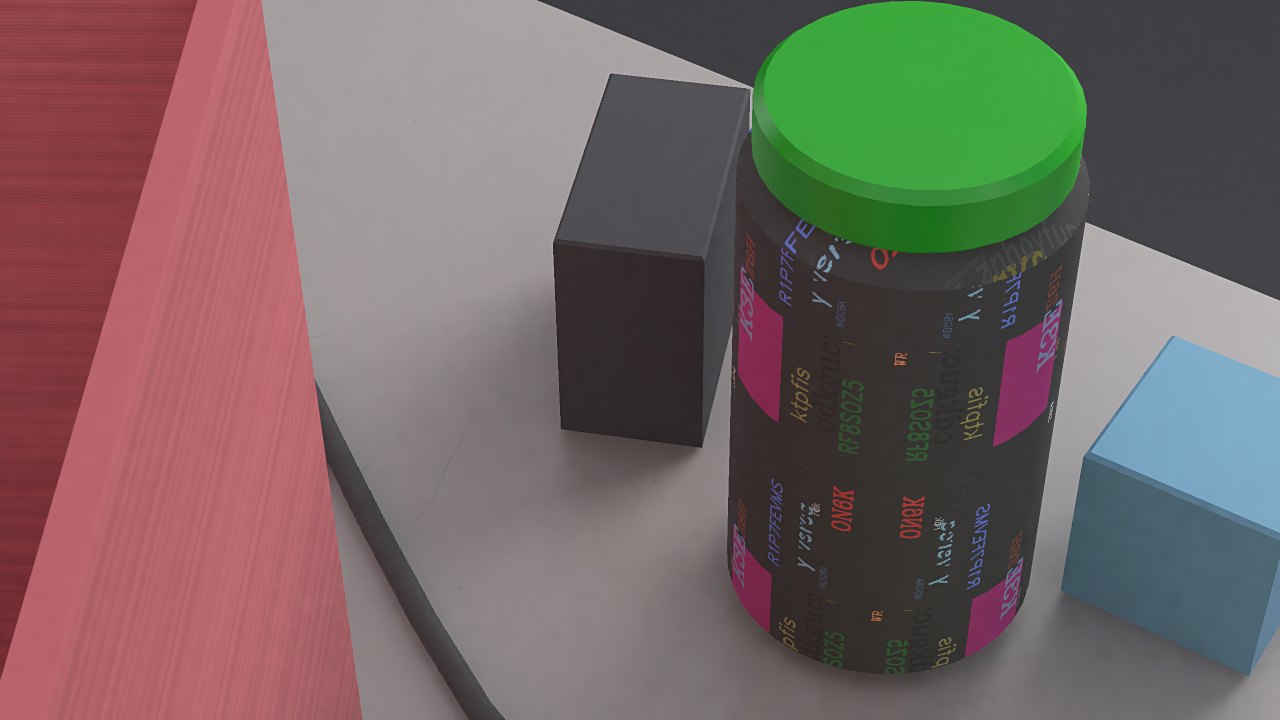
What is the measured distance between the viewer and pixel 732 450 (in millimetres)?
511

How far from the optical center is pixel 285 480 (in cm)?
37.6

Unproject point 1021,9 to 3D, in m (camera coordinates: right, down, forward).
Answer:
(0.280, -0.257, 1.757)

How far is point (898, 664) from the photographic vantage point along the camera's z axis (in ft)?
1.687

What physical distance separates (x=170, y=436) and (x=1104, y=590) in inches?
11.37

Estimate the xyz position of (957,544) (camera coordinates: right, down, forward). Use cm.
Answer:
(6.5, 3.8, 49.1)

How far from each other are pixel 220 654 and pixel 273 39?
396 millimetres

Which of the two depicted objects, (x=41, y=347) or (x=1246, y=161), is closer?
(x=41, y=347)

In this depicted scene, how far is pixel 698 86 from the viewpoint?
0.578 m

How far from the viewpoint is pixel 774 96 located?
45.0 centimetres

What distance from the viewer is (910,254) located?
1.445ft

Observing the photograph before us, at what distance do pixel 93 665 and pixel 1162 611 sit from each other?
1.041ft

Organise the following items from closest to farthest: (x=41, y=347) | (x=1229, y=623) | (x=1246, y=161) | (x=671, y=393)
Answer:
(x=41, y=347)
(x=1229, y=623)
(x=671, y=393)
(x=1246, y=161)

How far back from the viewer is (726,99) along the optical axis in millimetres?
575

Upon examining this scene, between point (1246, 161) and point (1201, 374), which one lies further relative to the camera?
point (1246, 161)

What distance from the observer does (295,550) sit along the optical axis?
1.266ft

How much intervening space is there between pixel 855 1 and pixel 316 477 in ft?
4.615
